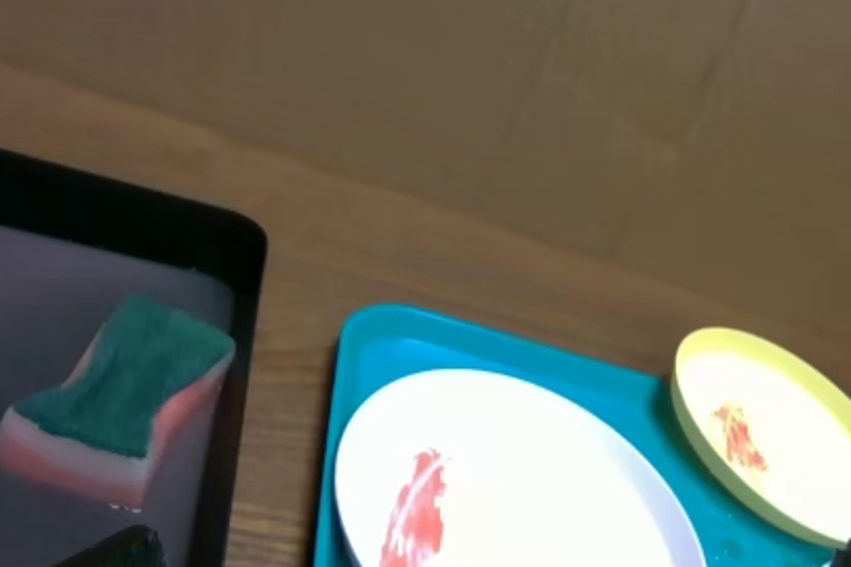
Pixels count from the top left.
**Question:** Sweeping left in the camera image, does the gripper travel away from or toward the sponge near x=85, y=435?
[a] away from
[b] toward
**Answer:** [b]

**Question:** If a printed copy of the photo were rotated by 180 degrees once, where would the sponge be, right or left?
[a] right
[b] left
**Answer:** [a]

